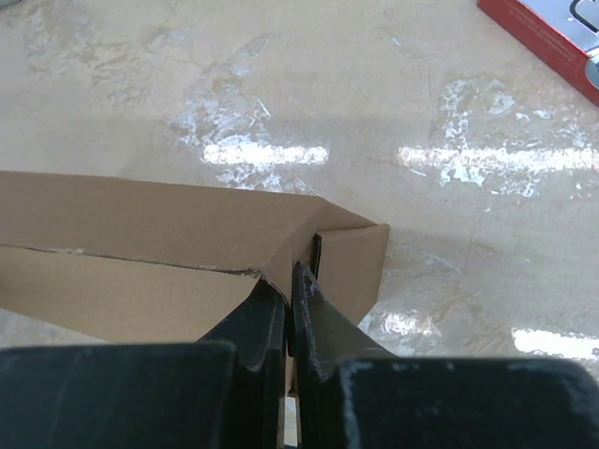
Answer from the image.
larger camera distance the spot at pixel 73,421 or the red carton at 570,19: the red carton at 570,19
depth at the spot at pixel 125,150: 40.1 cm
camera-to-spot at pixel 528,231 distance: 29.3 cm
